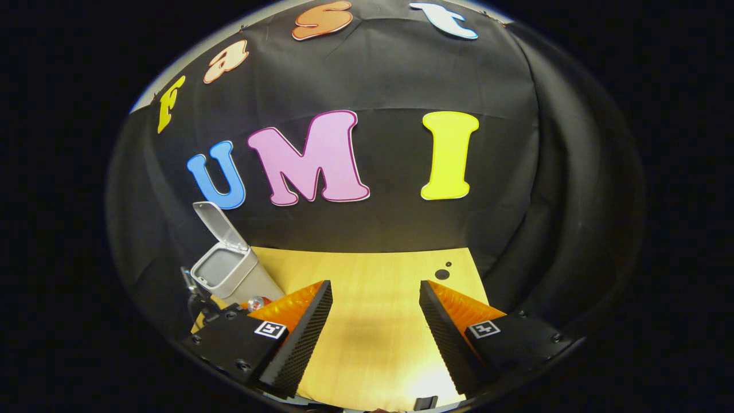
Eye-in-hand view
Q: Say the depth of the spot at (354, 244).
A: Roughly 71 cm
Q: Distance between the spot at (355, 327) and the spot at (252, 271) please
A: Roughly 36 cm
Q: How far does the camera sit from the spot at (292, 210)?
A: Roughly 64 cm
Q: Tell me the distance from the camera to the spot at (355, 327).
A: Roughly 45 cm
